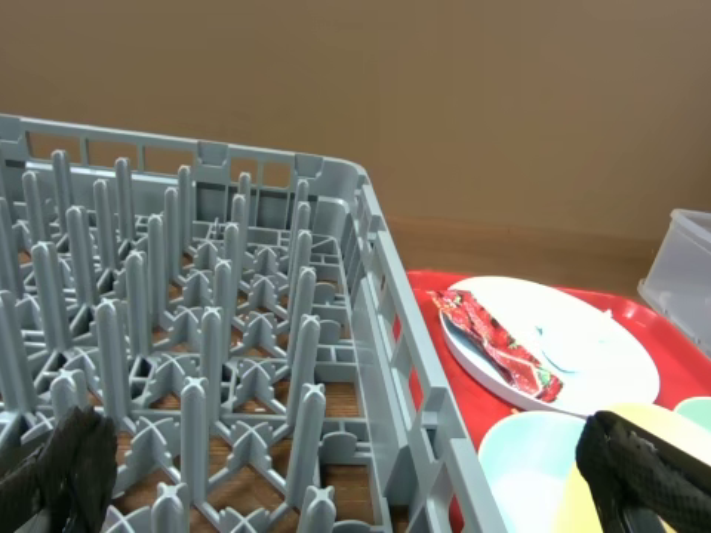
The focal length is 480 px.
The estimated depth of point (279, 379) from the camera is 33.3 centimetres.
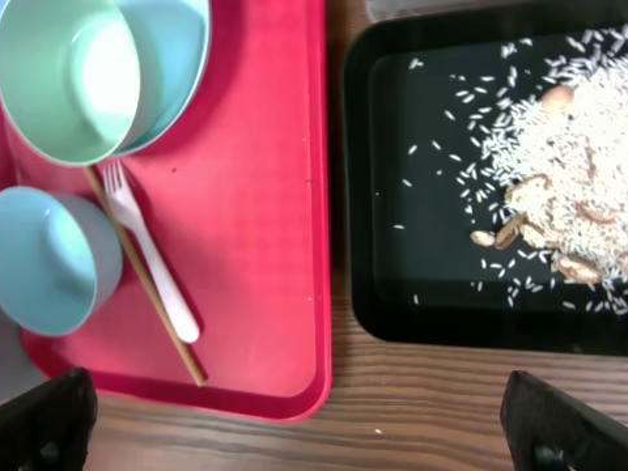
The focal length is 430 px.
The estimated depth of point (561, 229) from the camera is 25.8 centimetres.
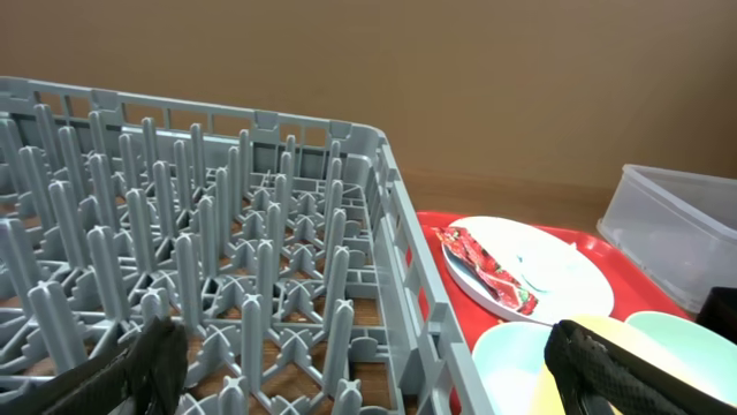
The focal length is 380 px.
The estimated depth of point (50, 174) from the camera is 37.6 centimetres.
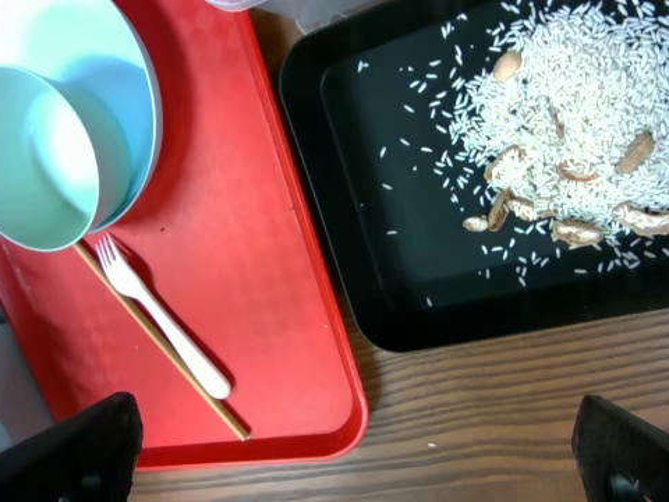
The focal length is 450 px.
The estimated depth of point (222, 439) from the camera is 38.7 centimetres.
